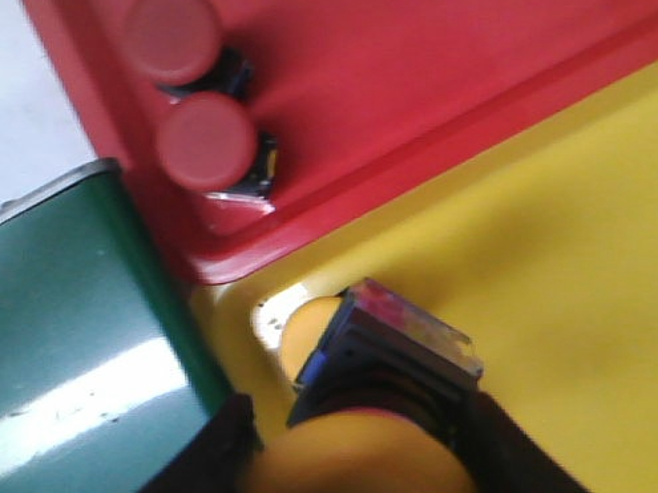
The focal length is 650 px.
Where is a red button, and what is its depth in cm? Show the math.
Pixel: (173, 28)
Edges: (132, 7), (215, 62)
Apparent size = √((215 − 132)² + (62 − 7)²) = 100 px
True size ≈ 3.9 cm
Distance = focal length × true size ÷ apparent size = 650 × 3.9 ÷ 100 = 25.4 cm
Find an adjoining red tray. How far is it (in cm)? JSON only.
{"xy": [398, 68], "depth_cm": 33.5}
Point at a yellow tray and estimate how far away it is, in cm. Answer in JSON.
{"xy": [605, 251], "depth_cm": 33.3}
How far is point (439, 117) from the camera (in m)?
0.33
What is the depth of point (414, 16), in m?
0.34
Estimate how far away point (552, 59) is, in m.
0.33
